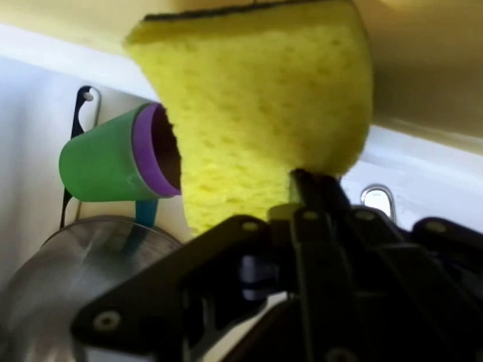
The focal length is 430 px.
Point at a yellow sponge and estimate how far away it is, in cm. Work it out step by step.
Location: (259, 93)
Opposite edges: (171, 125), (372, 75)
Apparent size = √((372 - 171)² + (125 - 75)²) = 207 px
Real size ≈ 7.1 cm
Depth = focal length × real size / apparent size = 430 × 7.1 / 207 = 14.7 cm
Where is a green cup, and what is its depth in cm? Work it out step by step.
Location: (99, 164)
Opposite edges: (106, 121), (131, 201)
Apparent size = √((131 - 106)² + (201 - 121)²) = 84 px
Real size ≈ 6.2 cm
Depth = focal length × real size / apparent size = 430 × 6.2 / 84 = 31.7 cm
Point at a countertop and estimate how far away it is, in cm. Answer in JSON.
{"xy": [475, 53], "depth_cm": 14.2}
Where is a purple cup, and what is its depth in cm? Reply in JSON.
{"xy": [142, 148], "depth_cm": 29.5}
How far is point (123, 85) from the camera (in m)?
0.19
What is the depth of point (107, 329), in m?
0.08
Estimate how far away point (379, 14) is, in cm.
14.5
